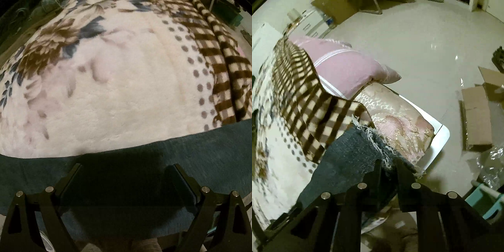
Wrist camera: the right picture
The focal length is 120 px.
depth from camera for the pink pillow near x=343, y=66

Roughly 238 millimeters

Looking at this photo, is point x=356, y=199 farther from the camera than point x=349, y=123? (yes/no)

No

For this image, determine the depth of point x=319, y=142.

Roughly 219 millimeters

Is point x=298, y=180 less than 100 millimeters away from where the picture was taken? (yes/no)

No

